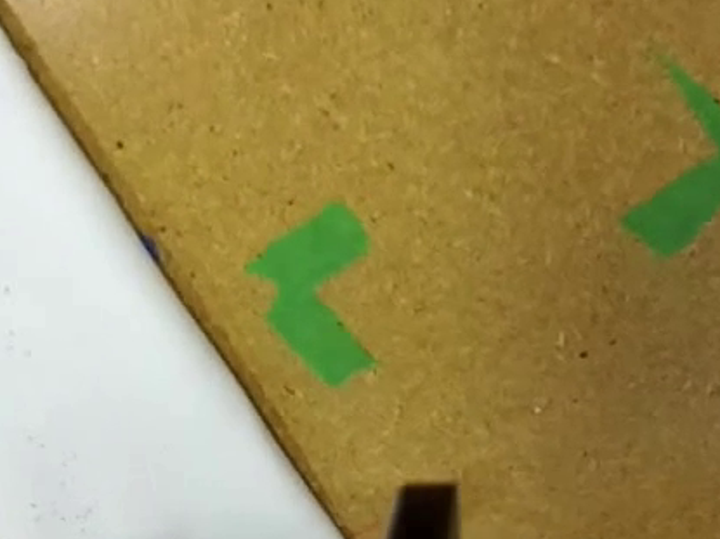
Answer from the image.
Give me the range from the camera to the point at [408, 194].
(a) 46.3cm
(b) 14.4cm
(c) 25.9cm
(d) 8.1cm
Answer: a
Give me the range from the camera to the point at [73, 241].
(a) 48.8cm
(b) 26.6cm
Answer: a
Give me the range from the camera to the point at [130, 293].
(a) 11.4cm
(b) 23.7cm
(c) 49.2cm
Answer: c
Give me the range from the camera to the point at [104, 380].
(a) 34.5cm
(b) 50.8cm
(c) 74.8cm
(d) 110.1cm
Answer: b
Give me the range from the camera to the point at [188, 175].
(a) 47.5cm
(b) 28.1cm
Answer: a
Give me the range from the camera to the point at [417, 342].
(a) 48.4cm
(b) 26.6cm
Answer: a
